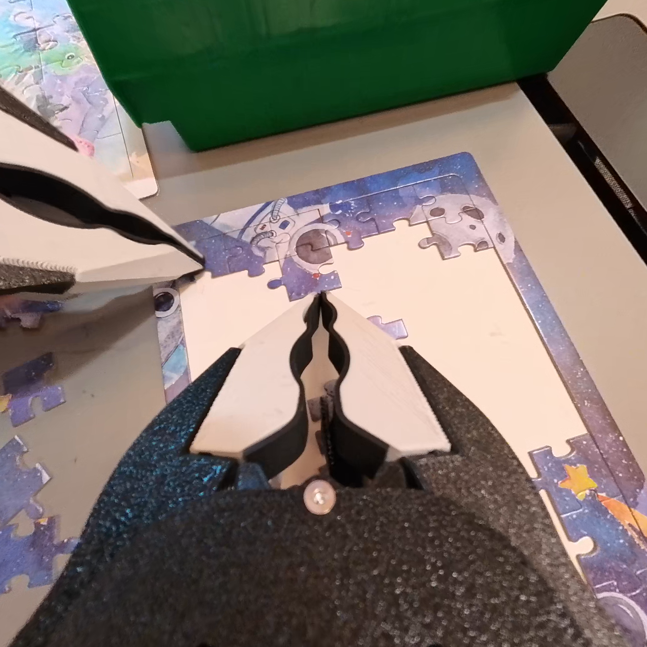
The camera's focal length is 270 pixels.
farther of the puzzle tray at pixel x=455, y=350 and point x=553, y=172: point x=553, y=172
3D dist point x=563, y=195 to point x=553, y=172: 0.7 in
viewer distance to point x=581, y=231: 6.5 in
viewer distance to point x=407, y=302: 6.2 in
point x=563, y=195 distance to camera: 6.7 in
